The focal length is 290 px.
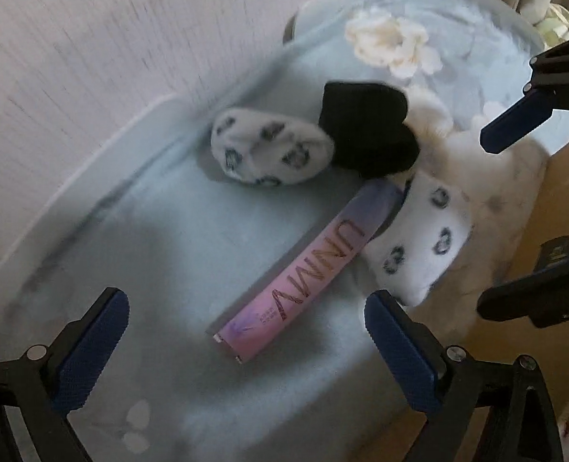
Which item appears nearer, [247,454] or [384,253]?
[247,454]

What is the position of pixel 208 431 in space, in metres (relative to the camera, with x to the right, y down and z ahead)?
(-0.035, 0.103, 0.120)

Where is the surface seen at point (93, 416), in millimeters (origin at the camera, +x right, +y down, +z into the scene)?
(-98, 102, 108)

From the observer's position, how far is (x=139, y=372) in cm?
12.4

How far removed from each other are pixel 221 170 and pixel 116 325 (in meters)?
0.112

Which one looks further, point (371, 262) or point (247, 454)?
point (371, 262)

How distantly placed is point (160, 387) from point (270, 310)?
71 mm

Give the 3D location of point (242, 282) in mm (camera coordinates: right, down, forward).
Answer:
(-22, 27, 152)

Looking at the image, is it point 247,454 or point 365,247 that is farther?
point 365,247

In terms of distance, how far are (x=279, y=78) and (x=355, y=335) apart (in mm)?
195

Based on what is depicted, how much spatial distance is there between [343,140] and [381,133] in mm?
26

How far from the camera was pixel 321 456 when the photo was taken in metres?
0.125

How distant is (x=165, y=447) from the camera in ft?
0.365

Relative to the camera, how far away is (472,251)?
18.2 centimetres

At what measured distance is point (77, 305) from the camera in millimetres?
129

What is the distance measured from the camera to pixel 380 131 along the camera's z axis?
0.548 ft

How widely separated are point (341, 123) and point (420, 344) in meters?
0.133

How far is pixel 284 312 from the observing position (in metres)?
0.150

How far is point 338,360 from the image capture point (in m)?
0.147

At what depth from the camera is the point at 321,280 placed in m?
0.159
